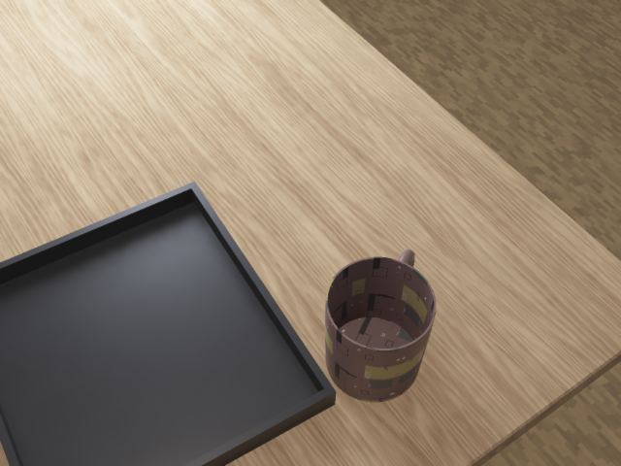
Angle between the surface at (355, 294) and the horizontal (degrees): 89°
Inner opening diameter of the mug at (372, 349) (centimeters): 8 cm
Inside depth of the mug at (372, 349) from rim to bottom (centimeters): 9 cm
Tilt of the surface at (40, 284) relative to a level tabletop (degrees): 0°
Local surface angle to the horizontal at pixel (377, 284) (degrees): 89°
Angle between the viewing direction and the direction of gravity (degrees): 38°
